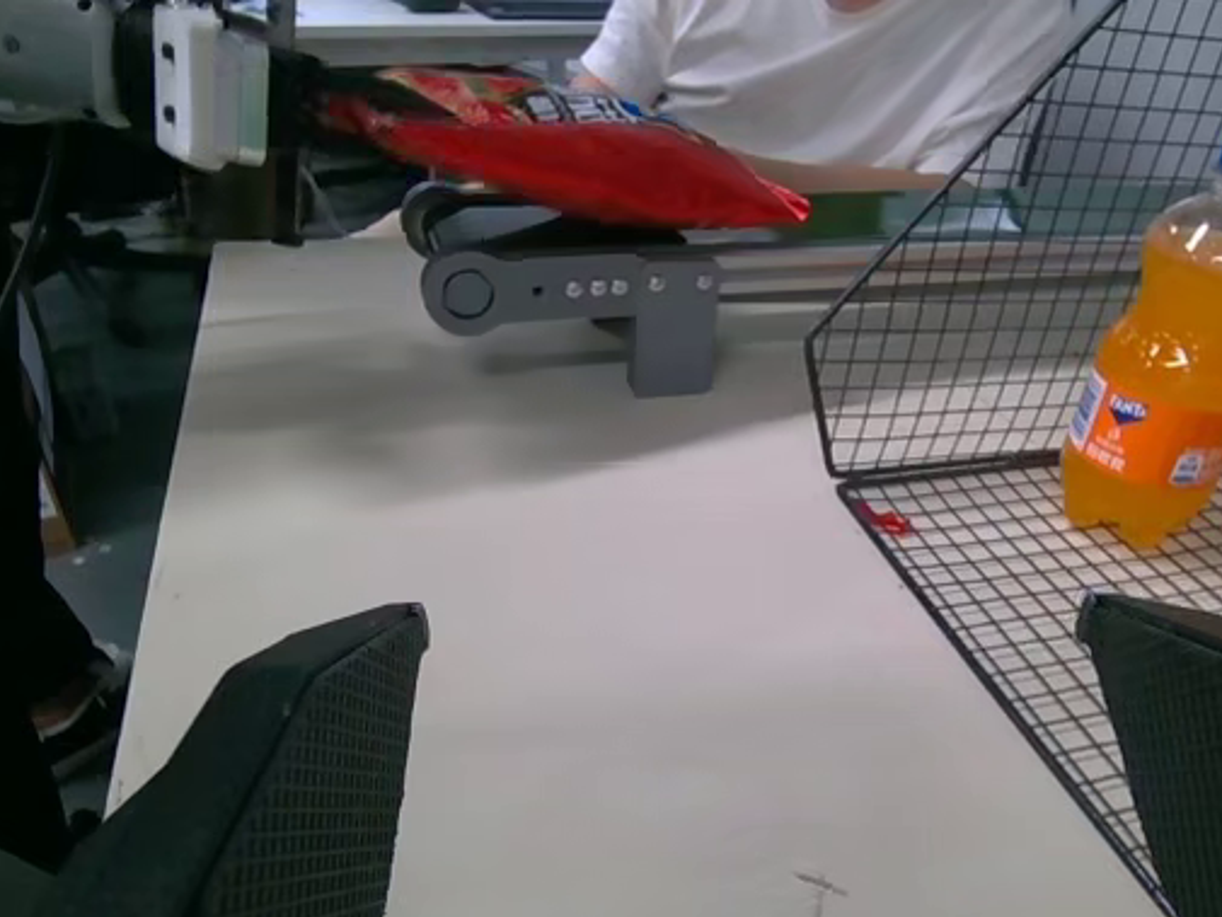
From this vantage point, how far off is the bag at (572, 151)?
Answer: around 16.2 inches
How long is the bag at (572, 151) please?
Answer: around 8.0 inches
